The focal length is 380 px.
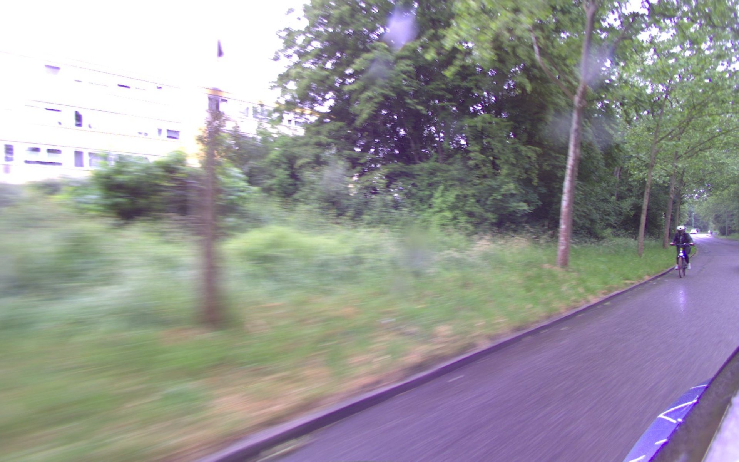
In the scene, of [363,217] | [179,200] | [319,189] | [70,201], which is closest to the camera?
[70,201]

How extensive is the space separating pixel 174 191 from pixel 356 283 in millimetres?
5223

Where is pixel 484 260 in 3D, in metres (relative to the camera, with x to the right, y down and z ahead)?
(3.41, 0.94, 10.86)

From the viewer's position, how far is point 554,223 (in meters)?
21.0

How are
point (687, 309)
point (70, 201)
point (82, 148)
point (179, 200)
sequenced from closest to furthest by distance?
point (687, 309), point (70, 201), point (179, 200), point (82, 148)

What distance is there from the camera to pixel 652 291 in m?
9.61

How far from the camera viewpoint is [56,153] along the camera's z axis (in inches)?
1000

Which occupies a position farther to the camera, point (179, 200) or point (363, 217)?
point (363, 217)

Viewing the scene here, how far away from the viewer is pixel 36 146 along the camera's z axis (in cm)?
2471

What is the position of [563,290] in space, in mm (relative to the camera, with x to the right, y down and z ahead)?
(4225, 1312, 8106)

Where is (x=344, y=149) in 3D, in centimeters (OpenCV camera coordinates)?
(-95, -353, 1810)

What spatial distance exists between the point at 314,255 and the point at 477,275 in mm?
3718

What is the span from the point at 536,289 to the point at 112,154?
10.7m

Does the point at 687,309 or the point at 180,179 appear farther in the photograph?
the point at 180,179

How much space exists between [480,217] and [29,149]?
1226 inches

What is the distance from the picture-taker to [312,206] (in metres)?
14.5

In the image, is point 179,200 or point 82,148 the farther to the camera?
point 82,148

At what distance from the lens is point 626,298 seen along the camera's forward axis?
8.68m

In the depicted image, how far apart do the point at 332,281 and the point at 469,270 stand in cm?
425

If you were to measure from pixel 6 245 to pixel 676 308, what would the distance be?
11.1 m

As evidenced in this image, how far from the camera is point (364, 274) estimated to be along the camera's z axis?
305 inches

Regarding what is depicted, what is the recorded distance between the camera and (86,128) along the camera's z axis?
86.3 ft

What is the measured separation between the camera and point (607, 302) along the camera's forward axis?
8.18m
